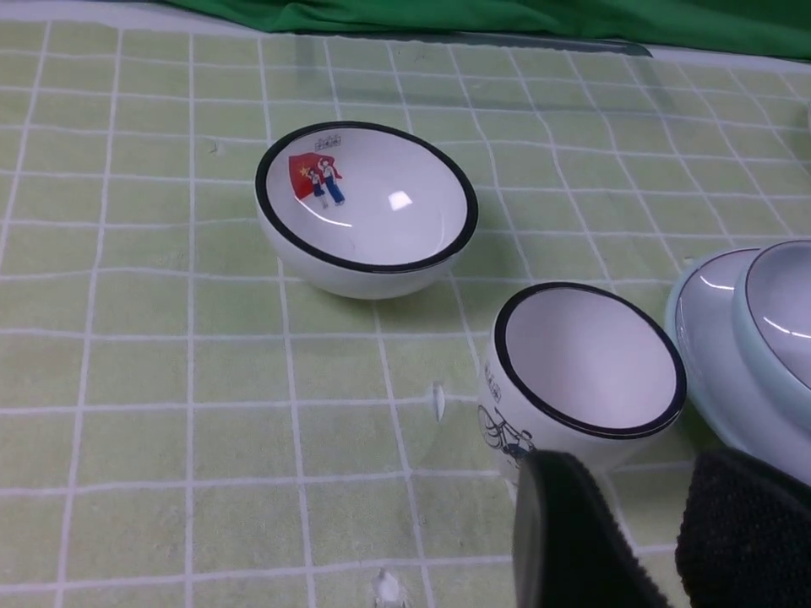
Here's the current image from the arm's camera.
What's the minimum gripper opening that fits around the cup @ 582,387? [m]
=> Approximately 0.080 m.
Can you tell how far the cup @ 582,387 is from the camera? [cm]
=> Looks like 32.3 cm.
